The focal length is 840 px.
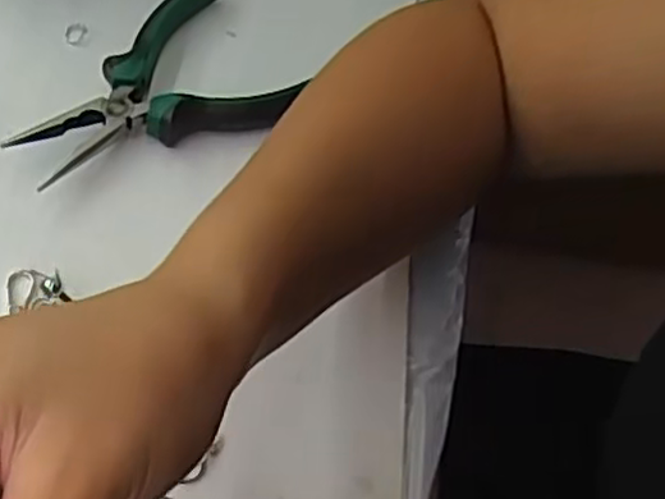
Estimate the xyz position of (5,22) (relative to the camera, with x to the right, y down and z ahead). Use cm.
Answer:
(-17.8, -12.7, 44.4)

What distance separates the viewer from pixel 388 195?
0.984 feet

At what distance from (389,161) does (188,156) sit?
15.1 centimetres

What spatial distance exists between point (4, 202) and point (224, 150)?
11.1 centimetres

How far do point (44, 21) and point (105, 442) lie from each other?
33.5 centimetres

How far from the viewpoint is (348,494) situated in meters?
0.341

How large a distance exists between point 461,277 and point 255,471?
13.5 cm

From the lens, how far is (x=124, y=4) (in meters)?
0.470

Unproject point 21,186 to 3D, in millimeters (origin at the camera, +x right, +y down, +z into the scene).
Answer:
(-147, -32, 384)

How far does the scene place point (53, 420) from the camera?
17.3 cm

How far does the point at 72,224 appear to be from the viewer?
0.380 meters

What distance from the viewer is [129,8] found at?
46.9 cm

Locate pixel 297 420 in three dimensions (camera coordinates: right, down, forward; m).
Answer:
(-0.016, 0.070, 0.351)

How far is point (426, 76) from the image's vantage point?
324mm

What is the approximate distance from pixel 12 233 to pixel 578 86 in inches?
9.21

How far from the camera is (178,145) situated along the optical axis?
0.414m

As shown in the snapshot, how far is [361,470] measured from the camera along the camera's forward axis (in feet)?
1.141
